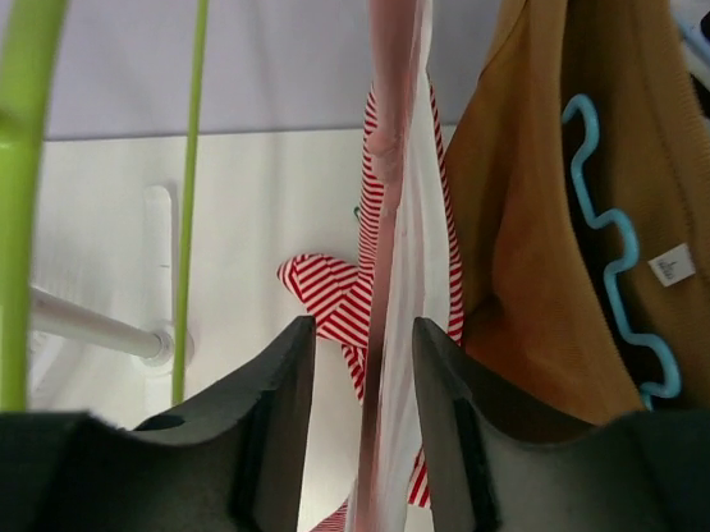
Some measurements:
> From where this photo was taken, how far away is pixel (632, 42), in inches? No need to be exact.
Around 7 in.
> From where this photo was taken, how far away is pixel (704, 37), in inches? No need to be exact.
Around 11 in.
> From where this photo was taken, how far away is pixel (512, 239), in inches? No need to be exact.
Around 12 in.
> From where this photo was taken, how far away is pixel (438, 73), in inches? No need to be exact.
Around 20 in.
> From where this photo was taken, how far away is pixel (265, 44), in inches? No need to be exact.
Around 18 in.
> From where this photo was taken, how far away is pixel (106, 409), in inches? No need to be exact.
Around 20 in.
